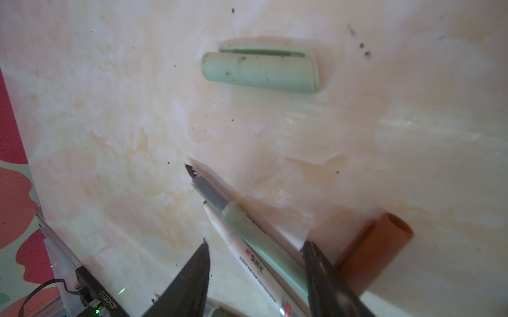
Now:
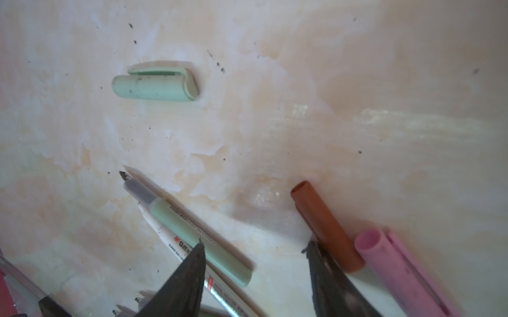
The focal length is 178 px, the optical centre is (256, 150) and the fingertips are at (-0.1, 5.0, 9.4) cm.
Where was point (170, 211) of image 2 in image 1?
[247, 220]
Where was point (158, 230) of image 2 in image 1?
[226, 238]
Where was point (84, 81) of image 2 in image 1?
[155, 57]
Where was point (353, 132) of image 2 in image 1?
out of view
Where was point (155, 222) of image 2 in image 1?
[225, 228]
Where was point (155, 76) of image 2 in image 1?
[266, 56]
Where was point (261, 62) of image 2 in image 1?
[444, 46]
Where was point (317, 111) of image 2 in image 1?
out of view
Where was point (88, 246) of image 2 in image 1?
[132, 231]
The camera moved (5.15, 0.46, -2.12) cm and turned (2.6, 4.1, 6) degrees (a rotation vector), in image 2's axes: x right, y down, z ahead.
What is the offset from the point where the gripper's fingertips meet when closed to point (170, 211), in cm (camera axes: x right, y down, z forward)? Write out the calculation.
In image 1: (247, 220)
Lens distortion: small
Without the rotation = (247, 220) rotated by (-2.6, -4.1, -6) degrees = (242, 231)
Shift in x = 242 - 170 = 72 px
Pixels from centre = 242 - 256 = -14 px
Depth = (focal length × move right - pixels from centre × move ahead) / shift = (178 × 5.15 - (-14) × (-2.12)) / 72 = (916.7 - 29.68) / 72 = 887.02 / 72 = 12.3 cm
Right of the camera ≈ -6.0 cm
Down from the camera ≈ 3.9 cm
Offset = (right, down, depth) - fingertips = (-6.0, 3.9, 12.3) - (-0.1, 5.0, 9.4) = (-5.9, -1.1, 2.9) cm
Would closing now pinch that exact spot? no
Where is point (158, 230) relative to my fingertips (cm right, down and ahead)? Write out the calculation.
In image 1: (226, 238)
Lens distortion: small
Without the rotation = (226, 238) rotated by (-2.6, -4.1, -6) degrees = (222, 253)
Shift in x = 222 - 158 = 64 px
Pixels from centre = 222 - 256 = -34 px
Depth = (focal length × move right - pixels from centre × move ahead) / shift = (178 × 5.15 - (-34) × (-2.12)) / 64 = (916.7 - 72.08) / 64 = 844.62 / 64 = 13.2 cm
Right of the camera ≈ -7.4 cm
Down from the camera ≈ 5.6 cm
Offset = (right, down, depth) - fingertips = (-7.4, 5.6, 13.2) - (-0.1, 5.0, 9.4) = (-7.3, 0.6, 3.8) cm
Would closing now pinch that exact spot? no
